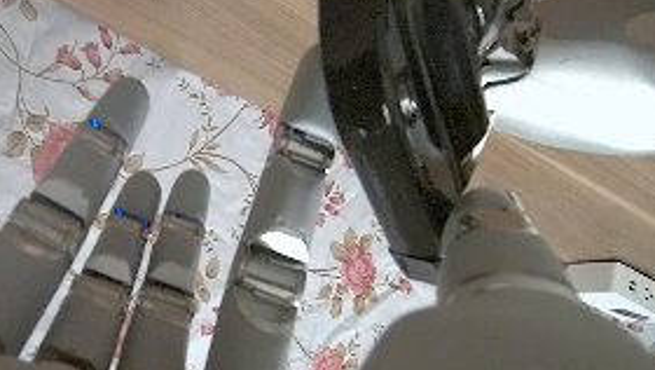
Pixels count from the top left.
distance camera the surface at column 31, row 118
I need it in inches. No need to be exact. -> 20
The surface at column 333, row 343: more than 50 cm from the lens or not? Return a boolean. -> True
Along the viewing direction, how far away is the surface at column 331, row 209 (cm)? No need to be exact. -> 71
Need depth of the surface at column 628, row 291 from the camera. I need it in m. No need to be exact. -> 0.86
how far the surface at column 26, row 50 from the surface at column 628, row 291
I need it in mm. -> 856
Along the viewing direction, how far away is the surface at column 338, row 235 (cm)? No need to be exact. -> 71
